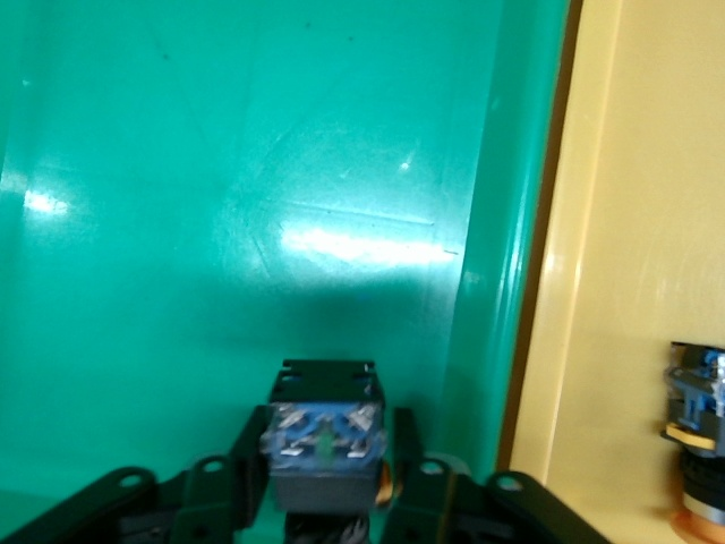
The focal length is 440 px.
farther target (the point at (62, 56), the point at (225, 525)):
The point at (62, 56).
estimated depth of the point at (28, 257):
19.7 cm.
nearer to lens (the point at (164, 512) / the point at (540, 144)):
The point at (164, 512).
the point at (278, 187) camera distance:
19.4 cm.
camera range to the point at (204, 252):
19.4 cm.
